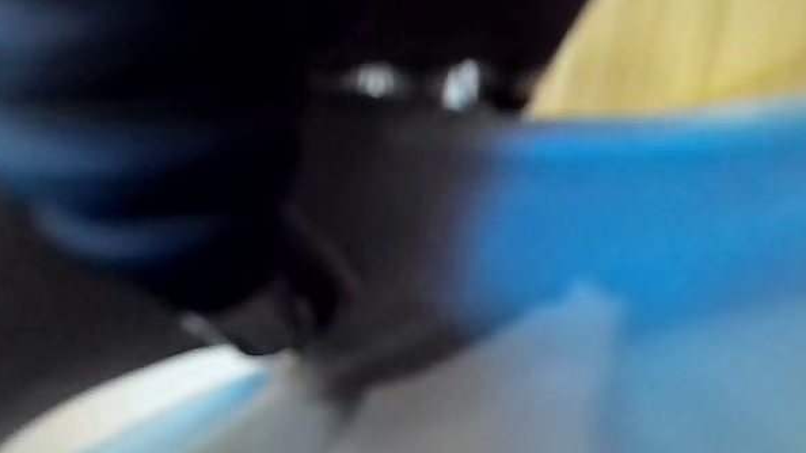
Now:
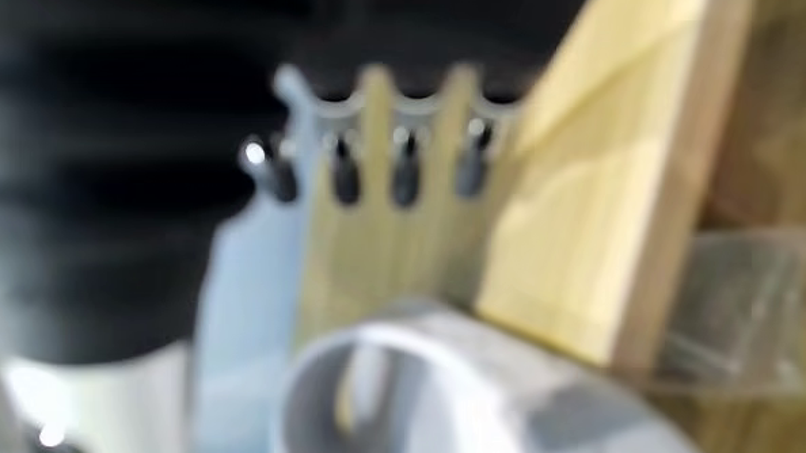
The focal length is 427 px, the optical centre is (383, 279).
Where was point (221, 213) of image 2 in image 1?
on the gripper
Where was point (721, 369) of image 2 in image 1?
out of view
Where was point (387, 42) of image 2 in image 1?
on the gripper
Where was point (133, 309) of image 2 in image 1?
on the gripper
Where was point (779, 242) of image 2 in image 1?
out of view
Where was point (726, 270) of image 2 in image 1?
out of view
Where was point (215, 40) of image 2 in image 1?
on the gripper
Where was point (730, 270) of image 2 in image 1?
out of view
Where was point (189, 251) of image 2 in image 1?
on the gripper
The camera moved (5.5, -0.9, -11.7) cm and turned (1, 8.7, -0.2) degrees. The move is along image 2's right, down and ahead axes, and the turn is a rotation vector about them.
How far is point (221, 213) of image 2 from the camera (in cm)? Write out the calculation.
Match in image 1: it moves with the camera, so can't triangulate
Depth by eye ~ 7.6 cm
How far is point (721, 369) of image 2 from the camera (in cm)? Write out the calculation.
Match in image 1: out of view, so can't triangulate
Depth by eye ~ 31.4 cm
